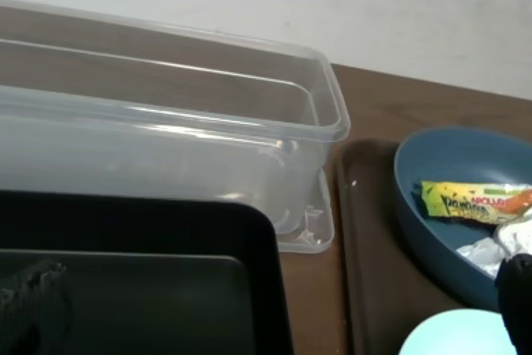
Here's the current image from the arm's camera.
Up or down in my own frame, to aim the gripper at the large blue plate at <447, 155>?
To aim directly at the large blue plate at <447, 155>, the end effector must shift, in its own frame, down.
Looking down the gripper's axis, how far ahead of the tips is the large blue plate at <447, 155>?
Along the gripper's pointing direction, the large blue plate at <447, 155> lies ahead of the fingertips by 11.4 inches.
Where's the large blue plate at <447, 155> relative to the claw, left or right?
Measured against the claw, the large blue plate at <447, 155> lies right.
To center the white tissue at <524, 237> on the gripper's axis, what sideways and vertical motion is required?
The alignment correction needed for the white tissue at <524, 237> in the tool frame is 7.2 inches to the right and 6.2 inches down.
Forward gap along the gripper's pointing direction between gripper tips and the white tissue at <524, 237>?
The white tissue at <524, 237> lies ahead of the gripper tips, along the gripper axis, by 7.7 inches.
